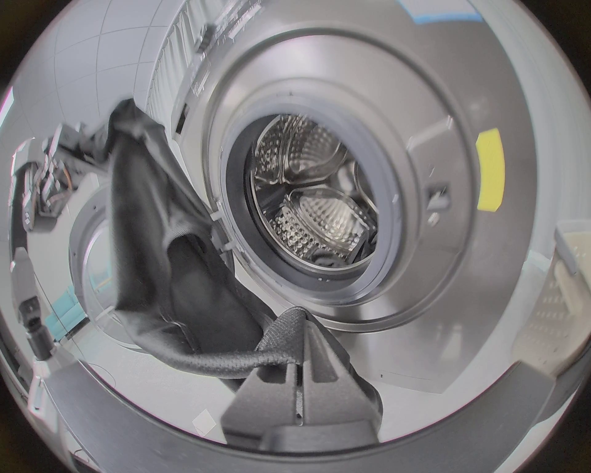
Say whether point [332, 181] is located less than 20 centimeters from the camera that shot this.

No

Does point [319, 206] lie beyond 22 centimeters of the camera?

Yes

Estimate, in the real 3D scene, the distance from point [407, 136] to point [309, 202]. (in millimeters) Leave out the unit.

467

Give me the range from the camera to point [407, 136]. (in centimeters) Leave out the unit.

10.0

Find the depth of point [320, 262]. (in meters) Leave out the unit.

0.390

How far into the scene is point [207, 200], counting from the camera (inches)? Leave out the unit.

14.1

